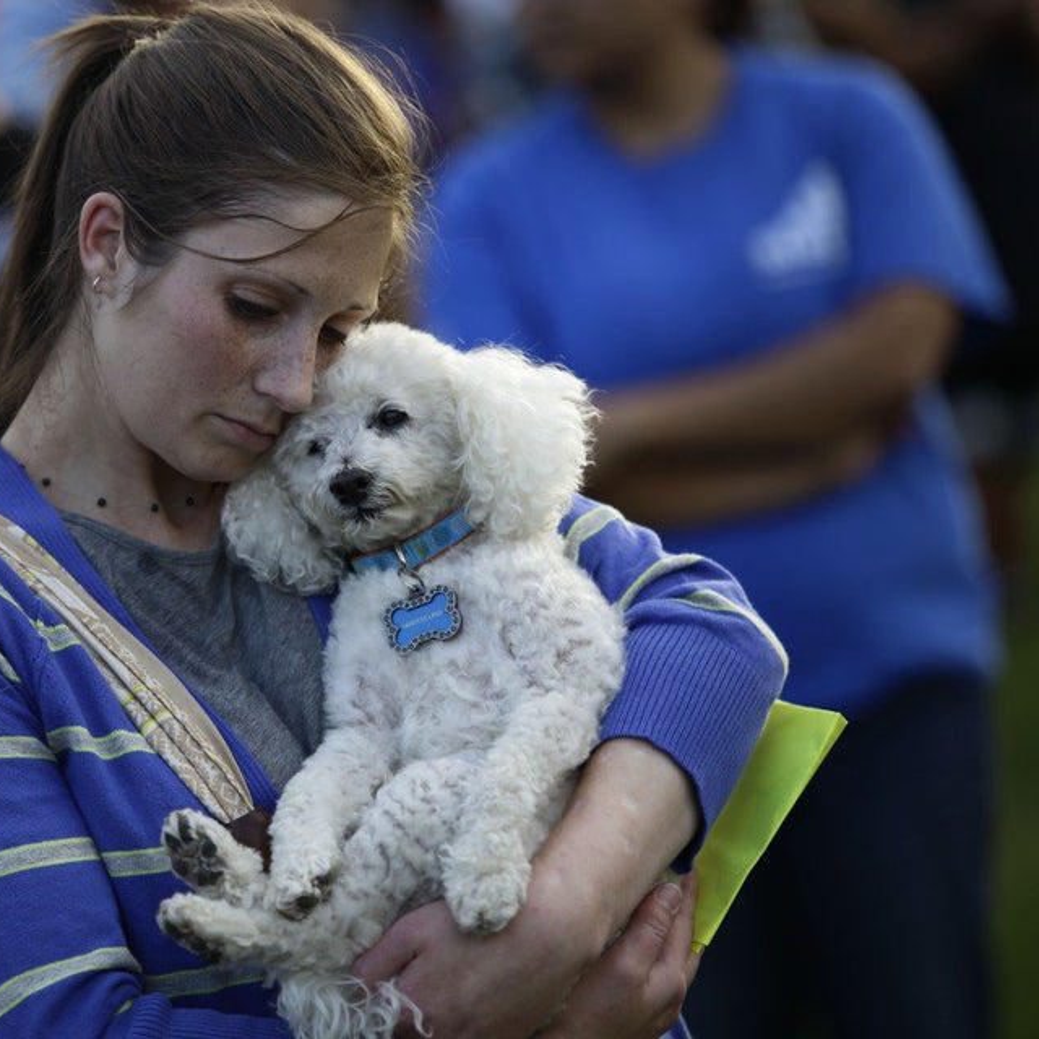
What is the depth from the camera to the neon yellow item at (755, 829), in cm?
395.9
